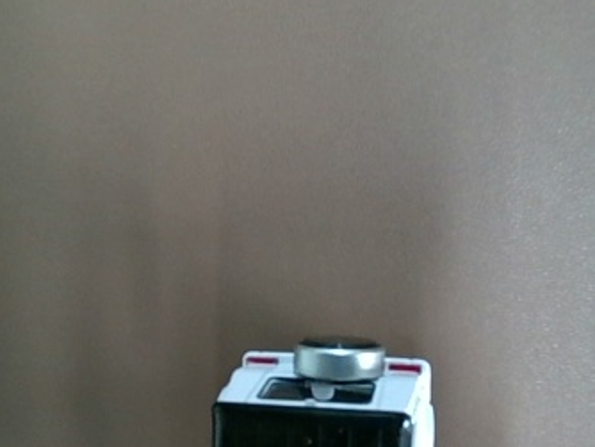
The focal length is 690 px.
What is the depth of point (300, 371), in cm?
15.5
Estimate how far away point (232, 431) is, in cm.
14.2
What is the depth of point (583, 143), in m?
0.178
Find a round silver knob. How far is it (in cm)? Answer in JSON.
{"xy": [325, 358], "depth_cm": 15.1}
